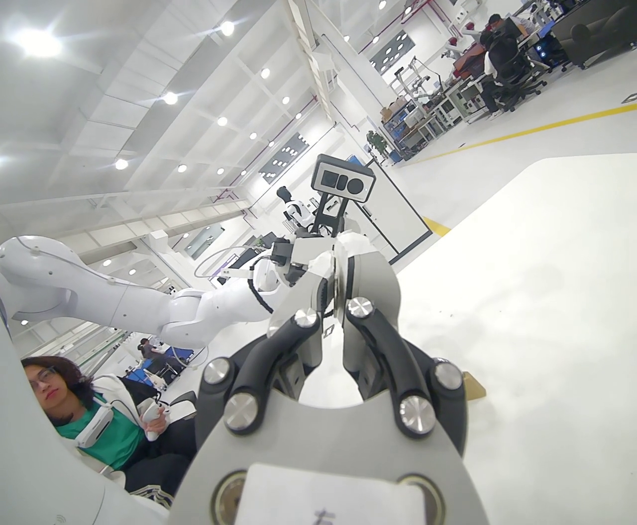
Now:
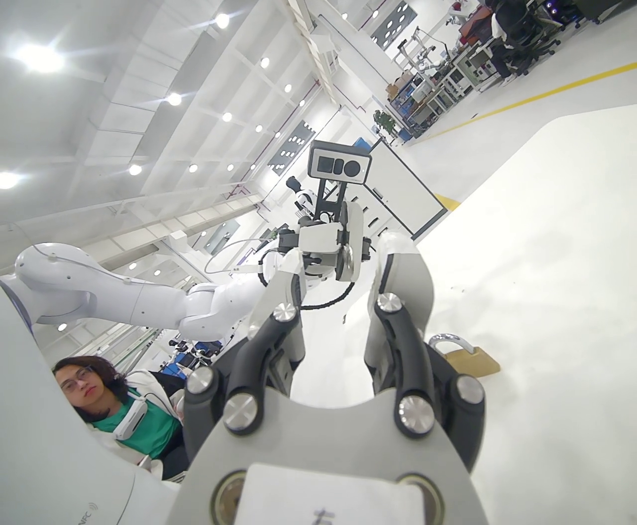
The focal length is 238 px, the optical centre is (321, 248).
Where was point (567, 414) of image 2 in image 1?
[551, 440]
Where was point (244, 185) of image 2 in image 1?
[233, 190]
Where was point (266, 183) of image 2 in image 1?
[255, 190]
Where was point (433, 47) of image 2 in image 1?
[427, 77]
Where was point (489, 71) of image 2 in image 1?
[479, 105]
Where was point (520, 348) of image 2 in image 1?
[507, 375]
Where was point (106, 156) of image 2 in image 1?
[94, 148]
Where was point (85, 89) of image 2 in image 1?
[80, 77]
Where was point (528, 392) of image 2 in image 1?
[514, 418]
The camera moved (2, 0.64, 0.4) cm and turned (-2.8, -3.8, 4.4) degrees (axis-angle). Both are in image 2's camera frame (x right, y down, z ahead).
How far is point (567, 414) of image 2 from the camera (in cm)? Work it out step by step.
Same point in image 1: (551, 440)
Lens distortion: too large to triangulate
Depth ≈ 14.7 cm
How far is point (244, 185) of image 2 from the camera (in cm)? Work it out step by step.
Same point in image 1: (233, 190)
Lens distortion: small
Corrected for the turn = (233, 190) rotated by (2.8, 3.8, -4.4) degrees = (245, 185)
Shift in x = 245 − 244 = 1 px, too small to triangulate
Depth ≈ 624.2 cm
